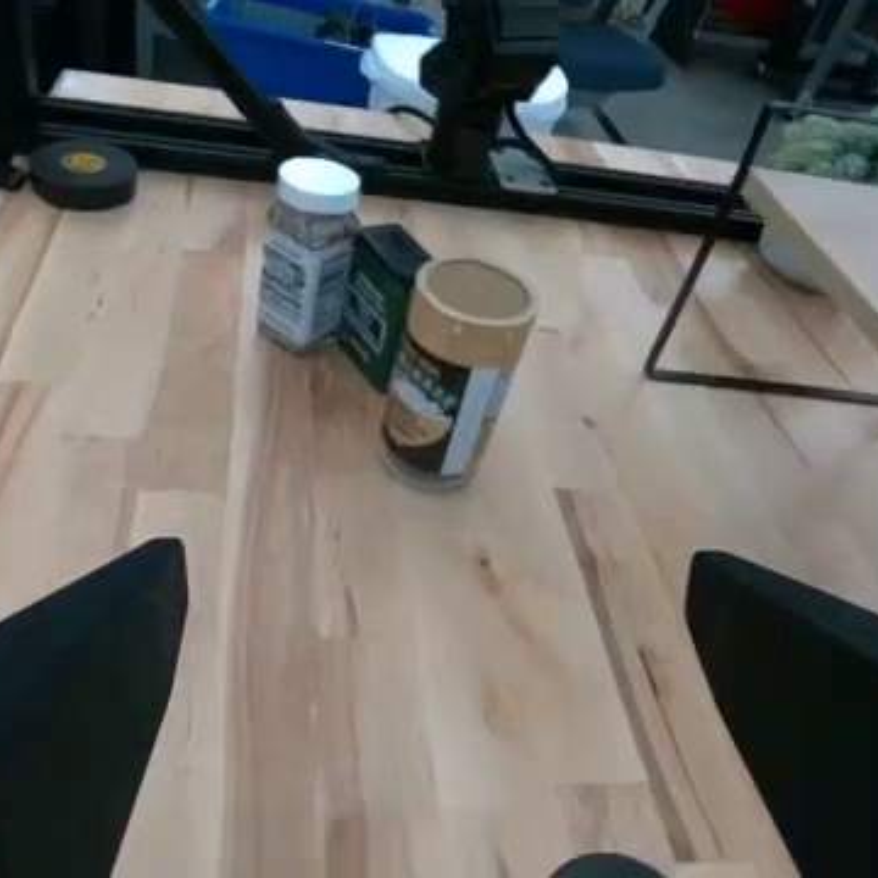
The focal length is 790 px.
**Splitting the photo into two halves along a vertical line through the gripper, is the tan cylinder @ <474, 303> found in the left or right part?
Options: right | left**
right

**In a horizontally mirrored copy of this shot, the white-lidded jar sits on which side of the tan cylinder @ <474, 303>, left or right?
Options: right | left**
right

